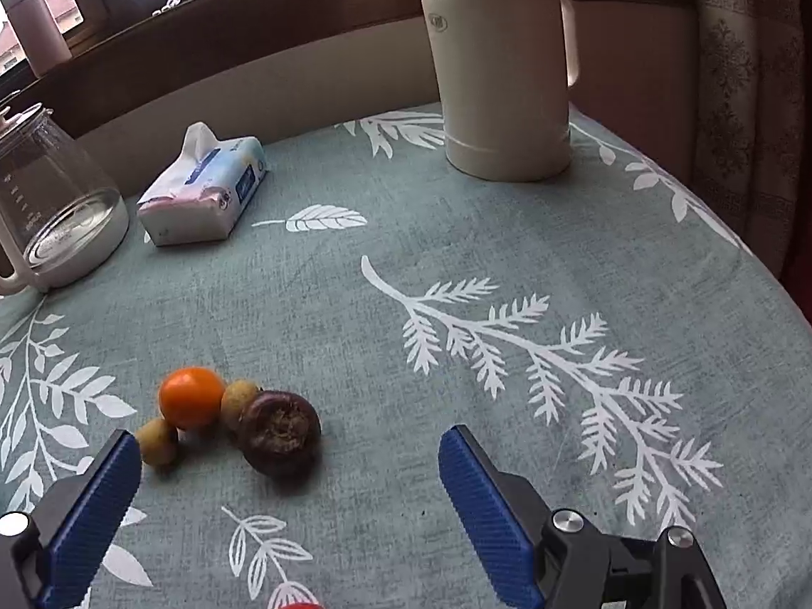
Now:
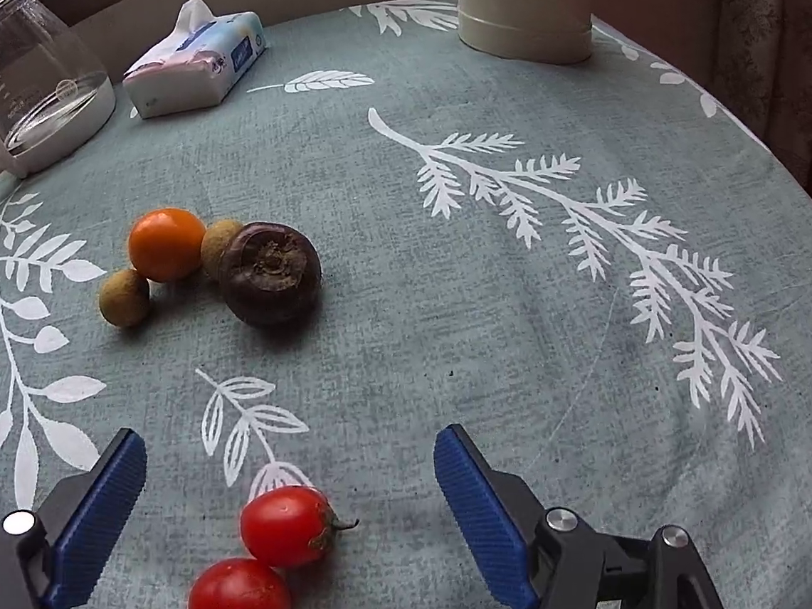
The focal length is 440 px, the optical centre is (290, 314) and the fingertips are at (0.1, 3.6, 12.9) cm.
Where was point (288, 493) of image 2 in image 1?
out of view
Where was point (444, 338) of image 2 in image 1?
[419, 484]
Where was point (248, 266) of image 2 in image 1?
[262, 431]
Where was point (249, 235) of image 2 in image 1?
[261, 405]
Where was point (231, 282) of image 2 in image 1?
[248, 442]
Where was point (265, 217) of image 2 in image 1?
[273, 371]
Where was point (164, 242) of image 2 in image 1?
[190, 401]
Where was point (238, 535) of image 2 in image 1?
out of view
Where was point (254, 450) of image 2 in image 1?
[271, 573]
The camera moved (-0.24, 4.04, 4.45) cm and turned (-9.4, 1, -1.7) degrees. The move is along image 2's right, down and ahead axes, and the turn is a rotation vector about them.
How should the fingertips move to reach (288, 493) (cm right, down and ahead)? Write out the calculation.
Match in image 1: out of view, so can't triangulate
Estimated depth ≈ 11.9 cm
Right of the camera ≈ 0.0 cm
Down from the camera ≈ 5.1 cm
From the fingertips = (right, down, depth) − fingertips = (0.0, 5.1, 11.9) − (0.1, 3.6, 12.9) = (-0.1, 1.5, -1.0) cm
Would the fingertips close on that exact spot? maybe
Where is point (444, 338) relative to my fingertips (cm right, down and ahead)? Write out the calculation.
Match in image 1: (419, 484)
Lens distortion: too large to triangulate
Estimated depth ≈ 15.7 cm
Right of the camera ≈ 5.8 cm
Down from the camera ≈ 0.9 cm
From the fingertips = (right, down, depth) − fingertips = (5.8, 0.9, 15.7) − (0.1, 3.6, 12.9) = (5.7, -2.7, 2.8) cm
Would the fingertips close on that exact spot? no
